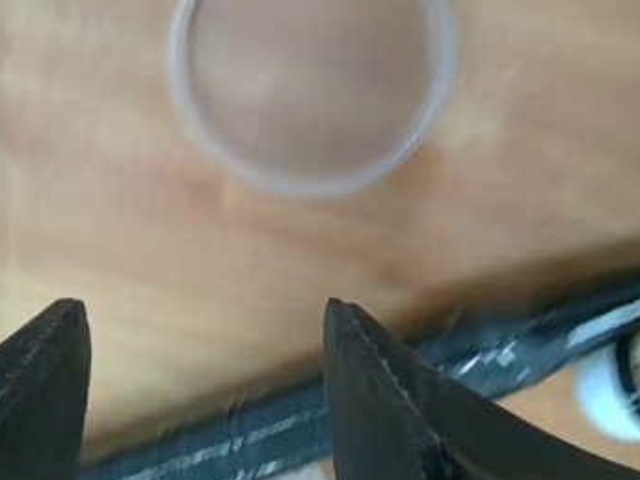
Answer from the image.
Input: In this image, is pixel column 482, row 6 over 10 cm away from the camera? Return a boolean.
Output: true
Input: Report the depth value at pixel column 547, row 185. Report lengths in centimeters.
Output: ~20.5 cm
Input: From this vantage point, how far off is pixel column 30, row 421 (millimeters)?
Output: ~91 mm
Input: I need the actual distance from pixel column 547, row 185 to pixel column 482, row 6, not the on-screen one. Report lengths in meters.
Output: ~0.047 m
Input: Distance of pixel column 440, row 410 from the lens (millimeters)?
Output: ~93 mm
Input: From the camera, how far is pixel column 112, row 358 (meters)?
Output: ~0.232 m
